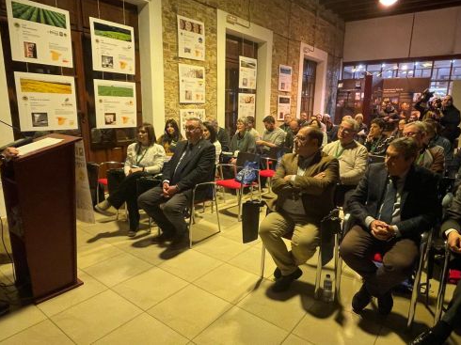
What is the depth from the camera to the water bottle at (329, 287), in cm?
229.3
